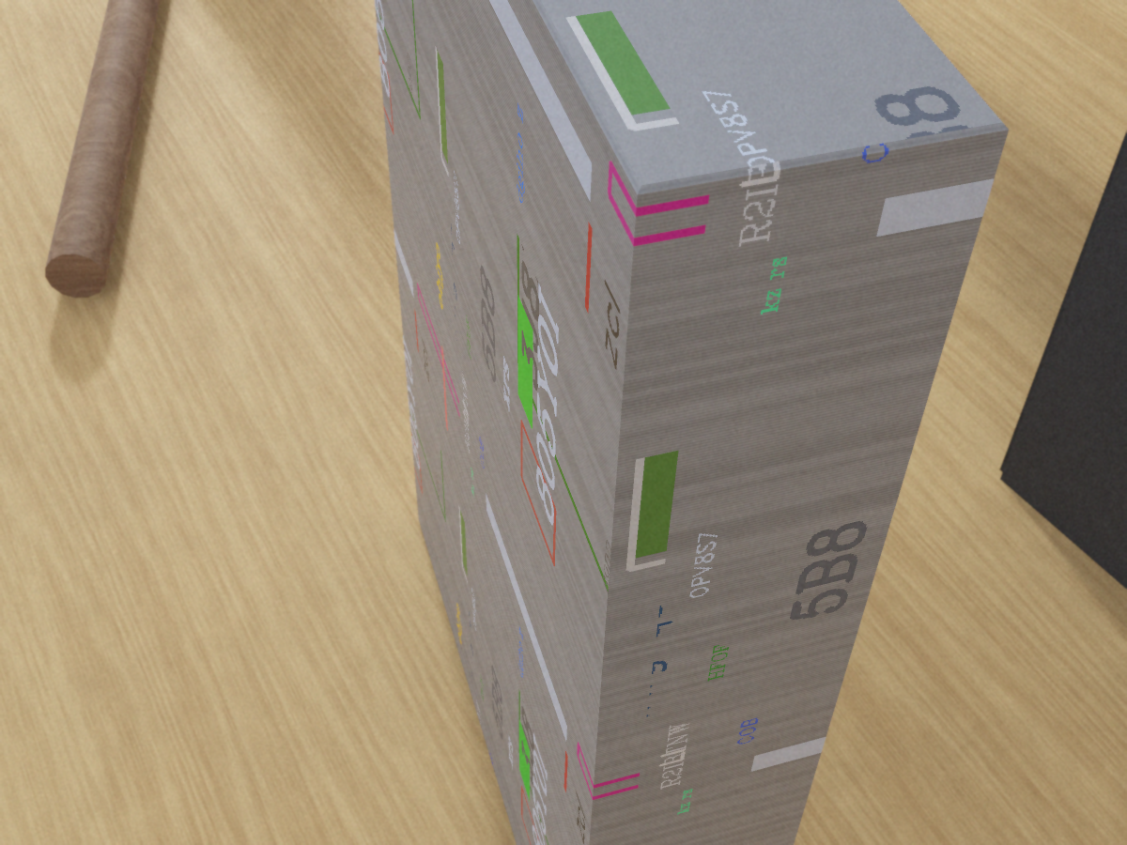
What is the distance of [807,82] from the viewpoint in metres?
0.203

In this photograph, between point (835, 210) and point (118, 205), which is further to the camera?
point (118, 205)

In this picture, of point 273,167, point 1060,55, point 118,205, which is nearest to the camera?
point 118,205

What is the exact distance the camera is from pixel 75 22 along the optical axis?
29.99 inches

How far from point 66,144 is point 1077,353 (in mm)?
474

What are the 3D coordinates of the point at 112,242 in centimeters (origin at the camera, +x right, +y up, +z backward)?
(-19.6, 7.8, -62.1)

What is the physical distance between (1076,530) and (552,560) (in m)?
0.306

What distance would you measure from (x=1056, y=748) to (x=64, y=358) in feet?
1.346

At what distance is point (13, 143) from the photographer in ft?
2.259

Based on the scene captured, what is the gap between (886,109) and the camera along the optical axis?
0.199 metres

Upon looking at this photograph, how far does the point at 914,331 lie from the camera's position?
0.732 ft

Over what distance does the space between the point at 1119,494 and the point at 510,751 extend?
0.786ft

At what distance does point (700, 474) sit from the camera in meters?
0.233

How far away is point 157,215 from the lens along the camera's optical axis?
654mm

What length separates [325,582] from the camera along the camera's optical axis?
0.516 metres

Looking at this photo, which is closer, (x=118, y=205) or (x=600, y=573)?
(x=600, y=573)

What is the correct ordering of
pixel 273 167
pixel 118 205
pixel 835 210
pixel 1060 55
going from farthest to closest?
pixel 1060 55 > pixel 273 167 > pixel 118 205 > pixel 835 210

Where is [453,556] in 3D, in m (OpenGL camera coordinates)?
(-0.035, -0.043, -0.455)

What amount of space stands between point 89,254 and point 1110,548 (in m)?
0.422

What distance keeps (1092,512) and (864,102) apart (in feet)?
1.187

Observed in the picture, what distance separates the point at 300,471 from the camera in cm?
55.1

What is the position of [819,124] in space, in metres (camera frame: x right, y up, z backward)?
(0.035, 0.041, -0.196)

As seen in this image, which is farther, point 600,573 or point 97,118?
point 97,118
